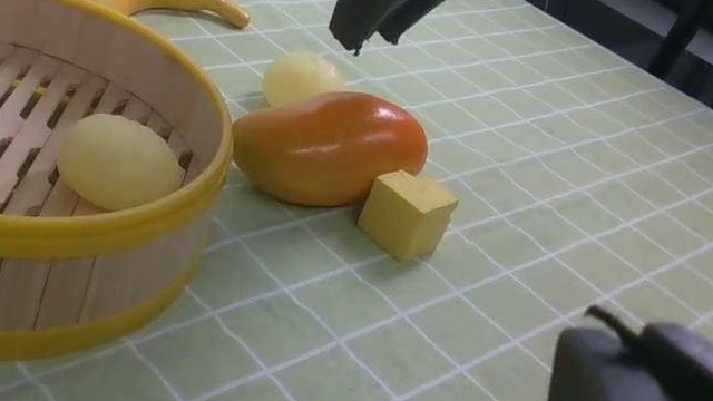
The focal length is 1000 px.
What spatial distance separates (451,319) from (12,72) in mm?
264

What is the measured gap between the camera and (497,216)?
25.35 inches

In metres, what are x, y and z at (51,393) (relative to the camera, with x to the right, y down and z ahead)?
(-0.118, 0.075, 0.383)

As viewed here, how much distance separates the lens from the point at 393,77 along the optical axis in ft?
2.564

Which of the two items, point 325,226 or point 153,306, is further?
point 325,226

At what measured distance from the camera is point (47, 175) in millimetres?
452

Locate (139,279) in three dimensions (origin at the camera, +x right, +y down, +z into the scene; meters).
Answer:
(-0.089, 0.033, 0.412)

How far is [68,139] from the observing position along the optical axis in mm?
446

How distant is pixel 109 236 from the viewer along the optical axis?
37.9 cm

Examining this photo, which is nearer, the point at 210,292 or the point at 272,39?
the point at 210,292

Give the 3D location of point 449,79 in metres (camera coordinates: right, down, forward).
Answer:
(0.074, -0.097, 0.819)

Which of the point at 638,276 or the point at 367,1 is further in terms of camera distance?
the point at 638,276

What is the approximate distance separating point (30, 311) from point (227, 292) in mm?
115

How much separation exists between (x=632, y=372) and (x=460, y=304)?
439mm

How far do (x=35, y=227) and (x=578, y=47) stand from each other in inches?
29.54

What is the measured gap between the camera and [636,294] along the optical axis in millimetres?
623

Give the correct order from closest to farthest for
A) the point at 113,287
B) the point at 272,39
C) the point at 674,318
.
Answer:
the point at 113,287 → the point at 674,318 → the point at 272,39

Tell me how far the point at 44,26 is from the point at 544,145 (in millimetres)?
394

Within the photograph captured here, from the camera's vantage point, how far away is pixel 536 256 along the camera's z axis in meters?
0.620

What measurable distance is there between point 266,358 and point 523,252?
0.722 feet

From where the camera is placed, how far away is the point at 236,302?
47.2cm

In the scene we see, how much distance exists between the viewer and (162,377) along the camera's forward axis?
41.4cm

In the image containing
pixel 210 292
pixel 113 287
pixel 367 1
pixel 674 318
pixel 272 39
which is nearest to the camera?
pixel 113 287
